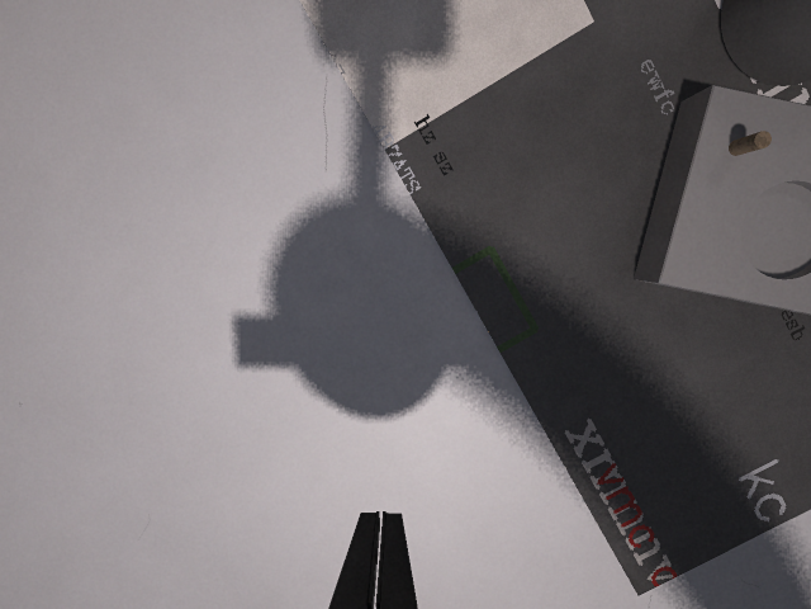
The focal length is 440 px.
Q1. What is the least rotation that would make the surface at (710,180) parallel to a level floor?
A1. 0°.

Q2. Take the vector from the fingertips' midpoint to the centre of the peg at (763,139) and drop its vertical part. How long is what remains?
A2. 17.5 cm.

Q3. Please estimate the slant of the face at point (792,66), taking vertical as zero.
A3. 0°.

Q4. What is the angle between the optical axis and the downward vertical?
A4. 7°.

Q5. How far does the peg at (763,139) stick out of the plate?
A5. 1.2 cm.

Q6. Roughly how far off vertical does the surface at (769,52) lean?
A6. 0°.

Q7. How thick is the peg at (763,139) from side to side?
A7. 0.6 cm.

